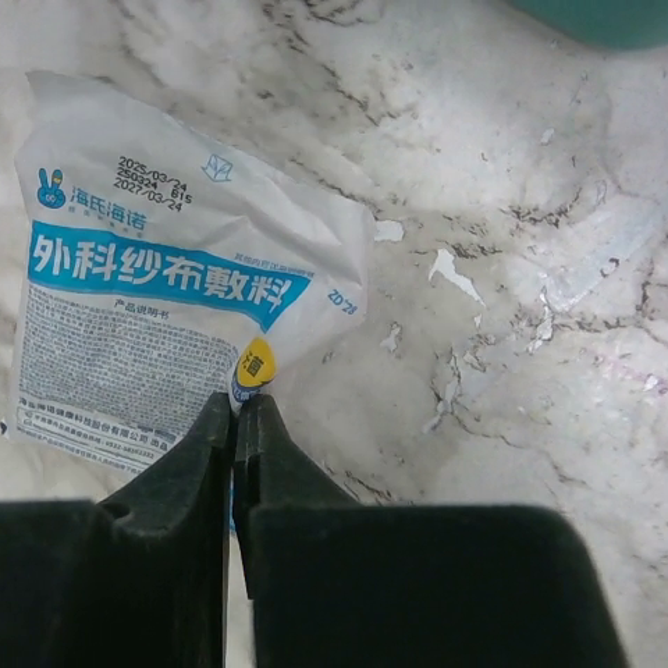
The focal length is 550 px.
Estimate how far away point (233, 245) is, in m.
0.13
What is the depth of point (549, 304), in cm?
15.6
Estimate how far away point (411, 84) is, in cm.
15.3
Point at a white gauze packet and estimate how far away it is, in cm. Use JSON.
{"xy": [189, 270], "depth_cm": 13.3}
